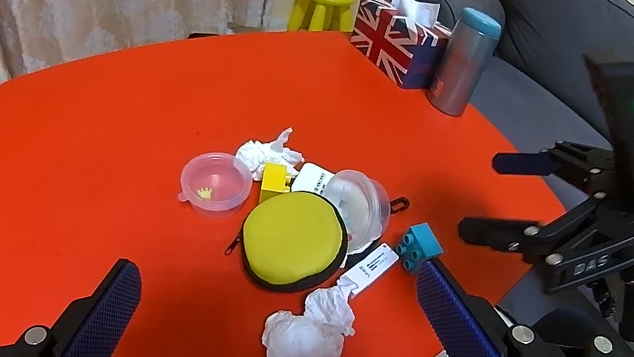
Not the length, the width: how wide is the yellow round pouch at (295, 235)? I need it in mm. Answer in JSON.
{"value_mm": 74}
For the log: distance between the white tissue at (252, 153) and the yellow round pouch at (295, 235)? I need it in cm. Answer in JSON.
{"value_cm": 9.4}
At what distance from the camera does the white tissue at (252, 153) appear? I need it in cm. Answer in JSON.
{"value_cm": 29.2}
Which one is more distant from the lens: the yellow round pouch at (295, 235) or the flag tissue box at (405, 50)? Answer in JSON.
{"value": "flag tissue box"}
